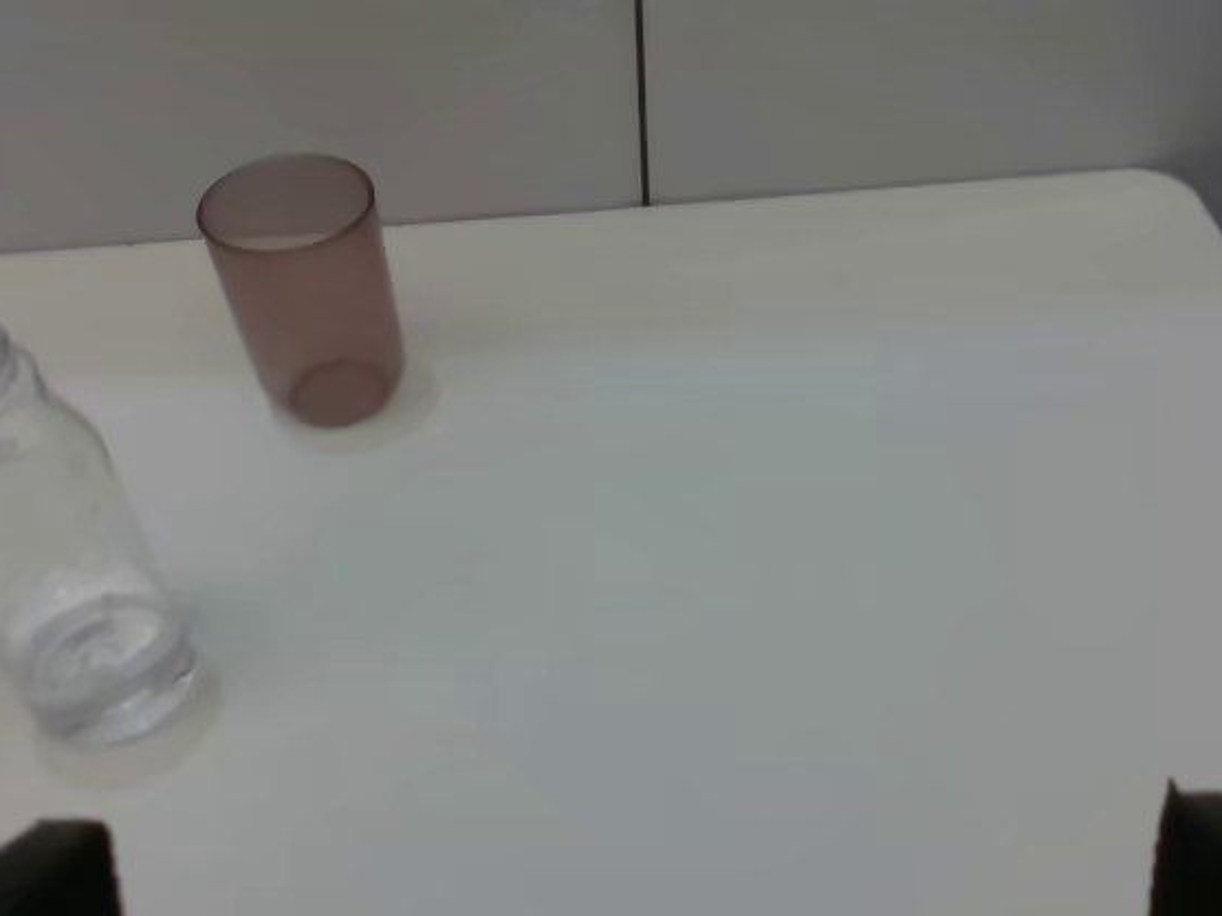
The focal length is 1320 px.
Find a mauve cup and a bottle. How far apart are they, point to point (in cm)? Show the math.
Mauve cup: at (302, 289), depth ≈ 53.2 cm
Bottle: at (42, 531), depth ≈ 39.8 cm
Difference across the image ≈ 10.9 cm
Depth difference = 53.2 − 39.8 = 13.4 cm
Distance = √(difference across the image² + depth difference²) = √(10.9² + 13.4²) = 17.3 cm
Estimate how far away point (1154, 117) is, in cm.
67.8
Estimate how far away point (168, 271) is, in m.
0.687
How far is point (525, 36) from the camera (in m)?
0.636
